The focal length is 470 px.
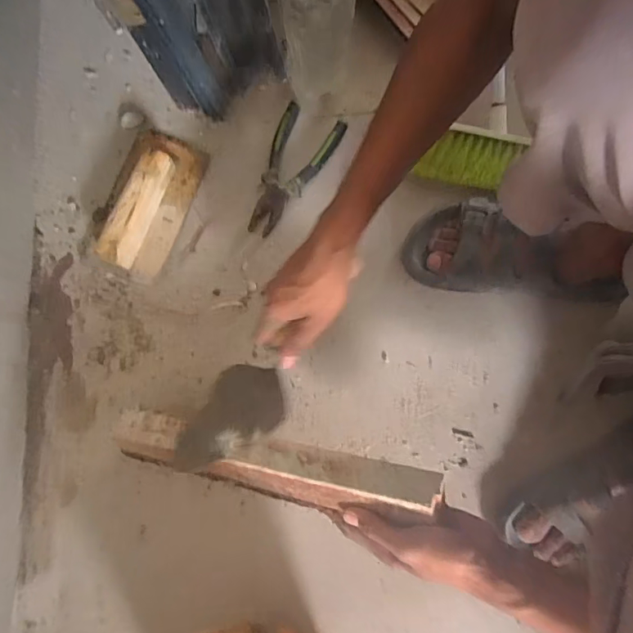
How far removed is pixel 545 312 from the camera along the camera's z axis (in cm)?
56.0

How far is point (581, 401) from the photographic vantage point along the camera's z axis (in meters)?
0.538

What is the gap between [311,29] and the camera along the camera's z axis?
51.2cm

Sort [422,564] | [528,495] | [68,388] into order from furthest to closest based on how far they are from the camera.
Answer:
1. [68,388]
2. [528,495]
3. [422,564]

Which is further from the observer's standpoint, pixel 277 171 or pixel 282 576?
pixel 277 171

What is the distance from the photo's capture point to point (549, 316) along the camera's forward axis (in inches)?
21.99

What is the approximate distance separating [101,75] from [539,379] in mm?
706

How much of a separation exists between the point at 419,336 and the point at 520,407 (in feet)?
0.468

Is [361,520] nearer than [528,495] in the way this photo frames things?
Yes

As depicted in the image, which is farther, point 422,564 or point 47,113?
point 47,113

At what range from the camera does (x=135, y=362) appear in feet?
1.924

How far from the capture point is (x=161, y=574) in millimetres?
528

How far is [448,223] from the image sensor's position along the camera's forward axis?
58.4 centimetres

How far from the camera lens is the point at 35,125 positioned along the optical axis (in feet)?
2.050

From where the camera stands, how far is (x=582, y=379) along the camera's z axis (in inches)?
21.27

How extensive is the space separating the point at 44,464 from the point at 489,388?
540mm

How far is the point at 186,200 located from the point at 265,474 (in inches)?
14.52

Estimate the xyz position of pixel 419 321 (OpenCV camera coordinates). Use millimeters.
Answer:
(128, 7, 585)

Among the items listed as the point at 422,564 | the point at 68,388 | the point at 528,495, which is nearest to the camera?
the point at 422,564

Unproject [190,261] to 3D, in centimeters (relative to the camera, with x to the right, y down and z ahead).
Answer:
(-16.2, -7.1, 60.9)

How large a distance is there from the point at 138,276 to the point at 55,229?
5.18 inches

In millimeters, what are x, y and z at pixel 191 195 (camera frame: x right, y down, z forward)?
(-164, -159, 622)

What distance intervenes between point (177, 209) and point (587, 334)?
52.2 centimetres
